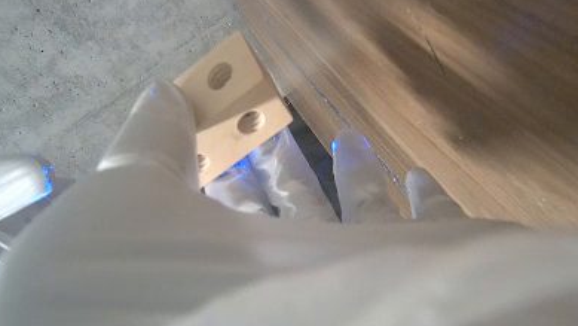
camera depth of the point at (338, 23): 11.0 inches
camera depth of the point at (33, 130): 28.5 inches
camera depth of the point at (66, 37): 25.8 inches
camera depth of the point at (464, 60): 6.1 inches
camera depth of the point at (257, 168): 6.0 inches
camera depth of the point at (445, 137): 8.3 inches
